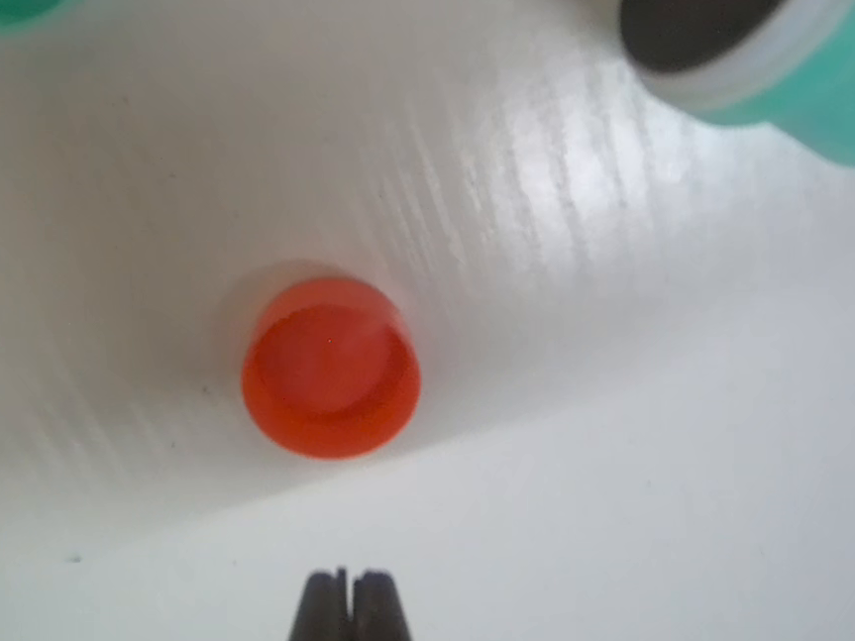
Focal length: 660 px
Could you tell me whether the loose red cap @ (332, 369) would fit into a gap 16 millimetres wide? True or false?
false
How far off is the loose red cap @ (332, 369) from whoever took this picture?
10.1 centimetres
